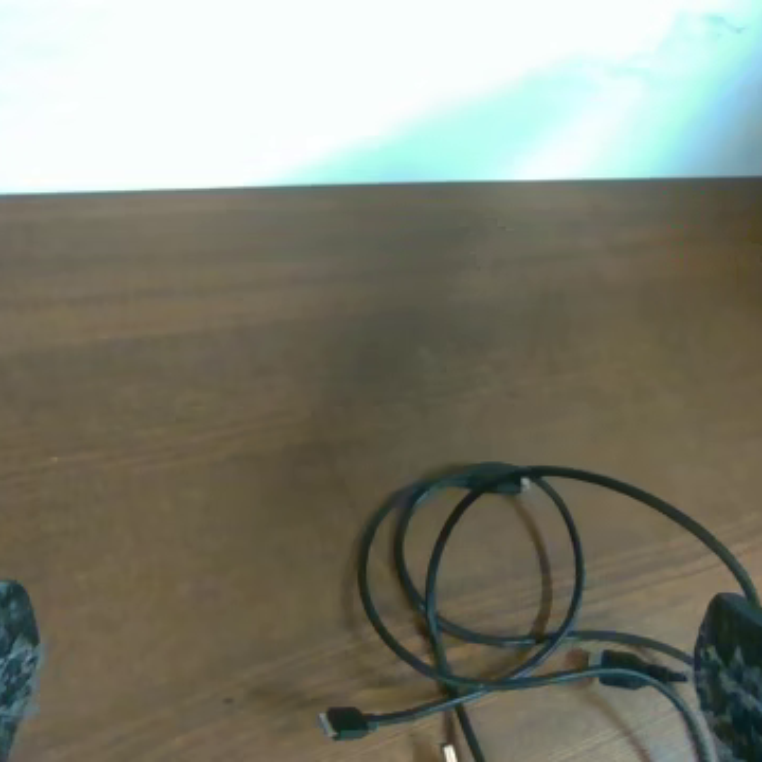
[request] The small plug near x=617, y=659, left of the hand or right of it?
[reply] right
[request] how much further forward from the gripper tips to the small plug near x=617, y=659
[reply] 249 millimeters
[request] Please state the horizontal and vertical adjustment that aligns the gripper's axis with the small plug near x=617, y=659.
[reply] 154 millimeters right; 285 millimeters down
